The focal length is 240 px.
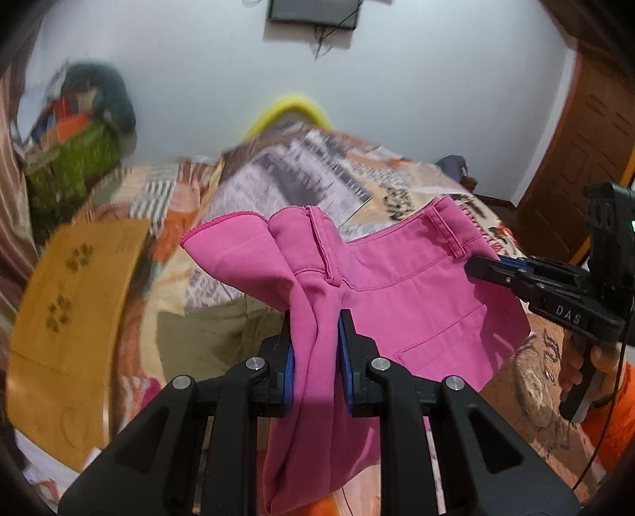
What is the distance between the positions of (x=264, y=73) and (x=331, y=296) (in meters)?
1.215

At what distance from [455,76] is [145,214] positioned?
163.3cm

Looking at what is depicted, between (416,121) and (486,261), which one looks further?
(416,121)

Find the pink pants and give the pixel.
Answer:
[397, 294]

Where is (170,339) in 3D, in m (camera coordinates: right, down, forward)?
(-0.162, 0.091, 0.216)

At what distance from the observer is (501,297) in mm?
160

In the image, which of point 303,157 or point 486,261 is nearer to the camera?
point 486,261

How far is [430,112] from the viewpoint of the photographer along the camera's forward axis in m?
1.158

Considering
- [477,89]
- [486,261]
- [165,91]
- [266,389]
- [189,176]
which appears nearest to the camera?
[266,389]

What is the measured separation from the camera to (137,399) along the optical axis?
230mm

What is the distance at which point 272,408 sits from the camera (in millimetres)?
63

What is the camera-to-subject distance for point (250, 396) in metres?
0.062

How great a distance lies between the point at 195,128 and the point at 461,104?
5.110 feet

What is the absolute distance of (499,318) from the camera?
0.520 ft

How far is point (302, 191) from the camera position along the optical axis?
0.415 m

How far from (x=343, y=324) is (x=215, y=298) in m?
0.251

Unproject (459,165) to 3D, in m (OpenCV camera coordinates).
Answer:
(0.890, -0.574, 1.282)

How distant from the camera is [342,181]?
43.1 centimetres
